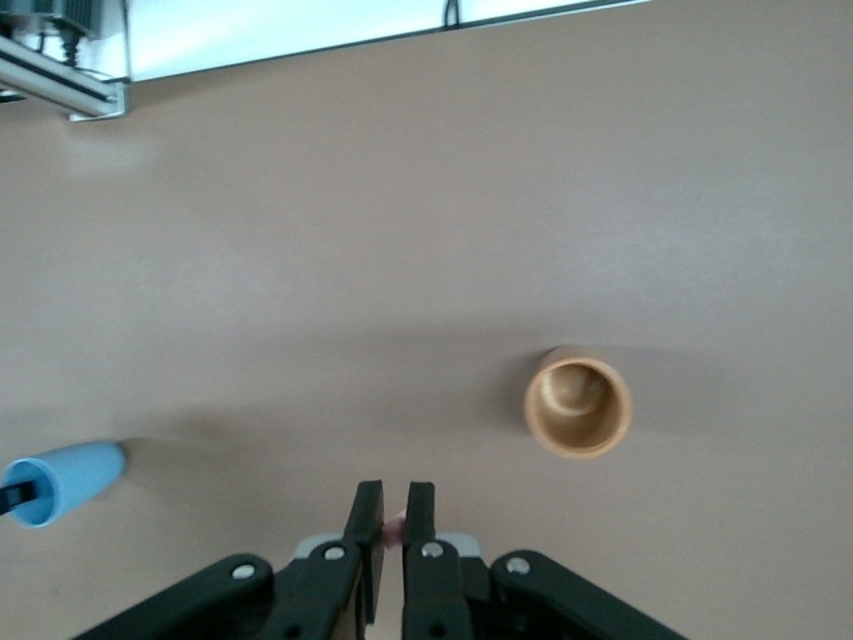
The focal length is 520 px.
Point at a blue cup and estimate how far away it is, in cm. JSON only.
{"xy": [69, 474], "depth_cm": 58.2}
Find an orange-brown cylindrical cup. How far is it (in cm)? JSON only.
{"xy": [579, 410], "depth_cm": 52.4}
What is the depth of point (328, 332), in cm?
59.9
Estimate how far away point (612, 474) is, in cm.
53.1
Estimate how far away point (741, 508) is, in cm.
50.2
